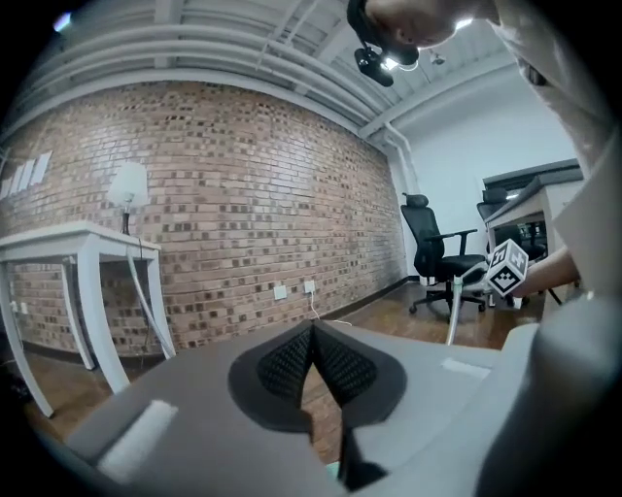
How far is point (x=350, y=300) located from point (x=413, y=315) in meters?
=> 0.61 meters.
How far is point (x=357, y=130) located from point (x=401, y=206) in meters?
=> 1.60 meters.
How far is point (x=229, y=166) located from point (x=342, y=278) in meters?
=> 1.34 meters.
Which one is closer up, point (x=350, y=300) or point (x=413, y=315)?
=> Point (x=413, y=315).
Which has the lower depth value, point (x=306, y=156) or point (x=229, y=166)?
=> Point (x=229, y=166).
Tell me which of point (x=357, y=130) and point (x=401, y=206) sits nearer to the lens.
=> Point (x=401, y=206).
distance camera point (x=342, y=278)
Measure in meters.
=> 1.37 meters.
